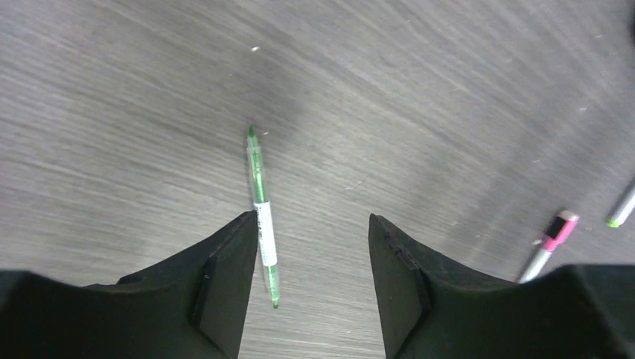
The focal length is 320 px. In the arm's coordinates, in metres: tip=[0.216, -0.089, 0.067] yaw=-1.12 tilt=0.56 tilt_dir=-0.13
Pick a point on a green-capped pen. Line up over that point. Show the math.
Green-capped pen: at (257, 170)
Spot straight below the gripper: (283, 174)
Gap right in the image ≈ -0.015 m
Gap up in the image ≈ 0.005 m
Image right, in the arm's axes = (cos(yaw), sin(yaw)) = (cos(-1.12), sin(-1.12)) = (0.436, -0.900)
Image up, in the arm's axes = (-sin(yaw), cos(yaw)) = (0.900, 0.436)
Move = gap right × image right + gap up × image up = -0.015 × (0.436, -0.900) + 0.005 × (0.900, 0.436) = (-0.002, 0.016) m
New position = tip + move = (0.216, -0.089) + (-0.002, 0.016) = (0.214, -0.073) m
Length of the move = √((-0.002)² + 0.016²) = 0.016 m
Already lined up (within 0.02 m)? 0.016 < 0.02, so yes
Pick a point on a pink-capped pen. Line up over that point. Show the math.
Pink-capped pen: at (563, 224)
Spot straight below the gripper: (283, 174)
Gap right in the image ≈ 0.259 m
Gap up in the image ≈ -0.081 m
Image right, in the arm's axes = (cos(yaw), sin(yaw)) = (cos(-1.12), sin(-1.12)) = (0.436, -0.900)
Image up, in the arm's axes = (-sin(yaw), cos(yaw)) = (0.900, 0.436)
Move = gap right × image right + gap up × image up = 0.259 × (0.436, -0.900) + (-0.081) × (0.900, 0.436) = (0.040, -0.268) m
New position = tip + move = (0.216, -0.089) + (0.040, -0.268) = (0.256, -0.357) m
Length of the move = √(0.040² + (-0.268)²) = 0.271 m
Already lined up (within 0.02 m)? 0.271 ≥ 0.02, so no
